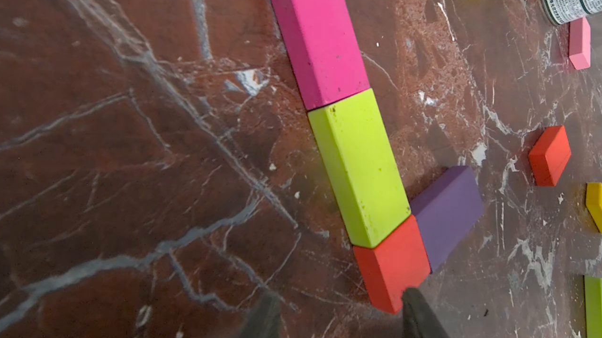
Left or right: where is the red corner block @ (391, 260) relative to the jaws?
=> Right, I think.
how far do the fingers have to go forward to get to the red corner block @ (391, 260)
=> Roughly 3.8 cm ahead of the tips.
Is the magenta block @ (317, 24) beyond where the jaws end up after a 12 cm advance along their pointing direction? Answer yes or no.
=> no
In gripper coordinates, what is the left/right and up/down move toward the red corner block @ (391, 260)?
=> Move the gripper 2.2 cm to the right and 2.4 cm down.
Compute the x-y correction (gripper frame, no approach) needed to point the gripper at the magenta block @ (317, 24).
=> To center the magenta block @ (317, 24) on the tool axis, the gripper moves 1.0 cm to the left and 6.4 cm up.
